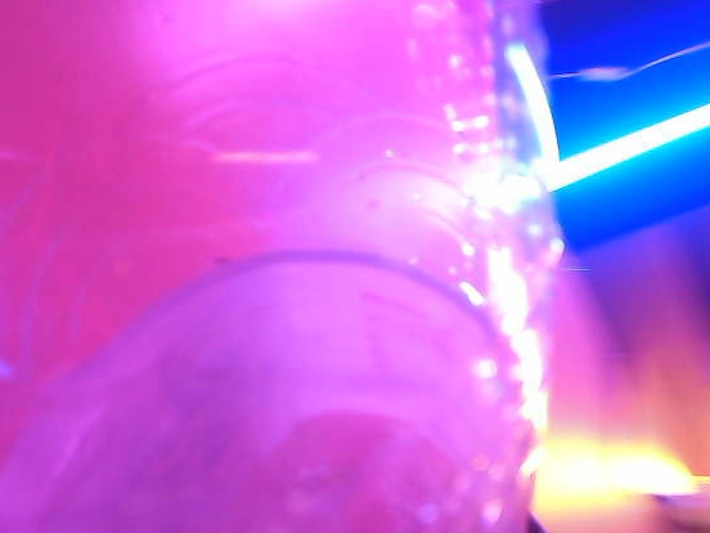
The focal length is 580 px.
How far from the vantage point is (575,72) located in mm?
1052

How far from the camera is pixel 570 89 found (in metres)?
1.057

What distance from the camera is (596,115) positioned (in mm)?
1034

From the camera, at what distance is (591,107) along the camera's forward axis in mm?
1039

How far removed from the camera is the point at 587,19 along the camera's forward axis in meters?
1.039

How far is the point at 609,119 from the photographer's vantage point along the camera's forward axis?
1024 millimetres

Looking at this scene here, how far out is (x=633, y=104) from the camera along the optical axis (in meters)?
1.003
